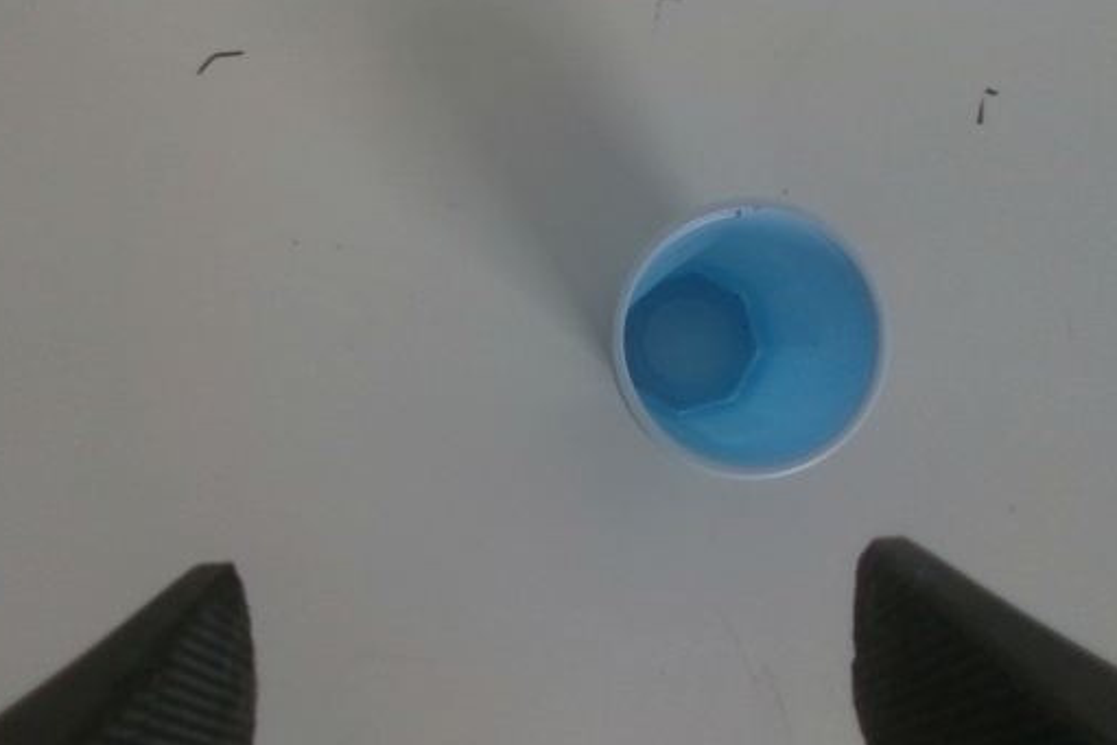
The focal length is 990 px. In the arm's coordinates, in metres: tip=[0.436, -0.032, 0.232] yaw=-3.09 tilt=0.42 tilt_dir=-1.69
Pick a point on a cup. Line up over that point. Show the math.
Cup: at (748, 350)
Going straight down, the gripper lands at: (506, 481)
Error right in the picture ≈ 0.079 m
Error up in the picture ≈ 0.039 m
Picture right, in the arm's axes = (cos(yaw), sin(yaw)) = (cos(-3.09), sin(-3.09)) = (-0.999, -0.052)
Picture up, in the arm's axes = (-sin(yaw), cos(yaw)) = (0.052, -0.999)
Move = error right * picture right + error up * picture up = 0.079 * (-0.999, -0.052) + 0.039 * (0.052, -0.999) = (-0.077, -0.043) m
Goal = tip + move = (0.436, -0.032) + (-0.077, -0.043) = (0.359, -0.075) m
Distance to move = sqrt((-0.077)^2 + (-0.043)^2) = 0.088 m
Lined up already (within 0.02 m)? 0.088 >= 0.02, so no
